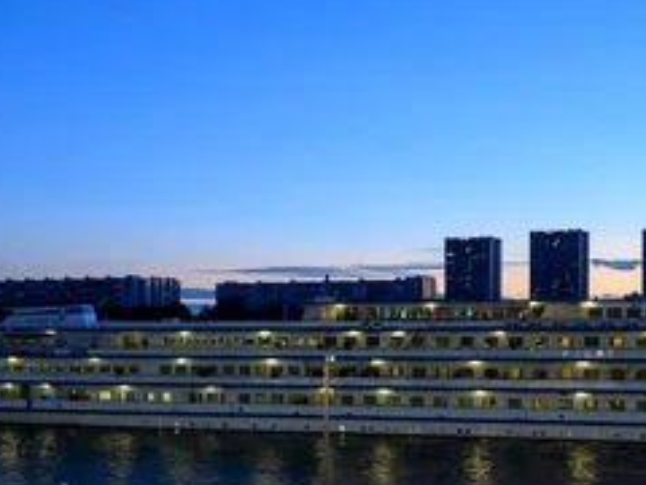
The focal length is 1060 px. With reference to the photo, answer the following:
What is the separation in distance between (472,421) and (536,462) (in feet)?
38.1

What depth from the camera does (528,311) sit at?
2931 inches

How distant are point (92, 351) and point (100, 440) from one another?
1099 centimetres

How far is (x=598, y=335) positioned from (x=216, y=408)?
26587mm

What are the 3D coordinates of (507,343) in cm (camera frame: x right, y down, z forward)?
(1245, 692, 7192)

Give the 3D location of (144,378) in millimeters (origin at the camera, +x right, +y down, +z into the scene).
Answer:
(-13157, 10043, 77167)

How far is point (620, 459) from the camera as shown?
59.4 metres

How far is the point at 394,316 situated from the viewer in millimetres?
76579

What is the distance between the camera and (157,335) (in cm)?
7900

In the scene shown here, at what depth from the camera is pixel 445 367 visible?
7282 cm

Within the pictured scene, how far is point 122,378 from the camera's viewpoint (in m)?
77.9

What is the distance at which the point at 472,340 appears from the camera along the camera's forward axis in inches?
2867

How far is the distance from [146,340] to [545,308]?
29.2 m

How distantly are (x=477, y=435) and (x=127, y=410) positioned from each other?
25269 mm

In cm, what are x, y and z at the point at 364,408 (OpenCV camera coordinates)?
(285, 1142, 7226)

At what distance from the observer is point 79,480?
51.9 metres

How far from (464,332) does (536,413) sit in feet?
25.2

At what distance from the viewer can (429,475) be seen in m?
53.3
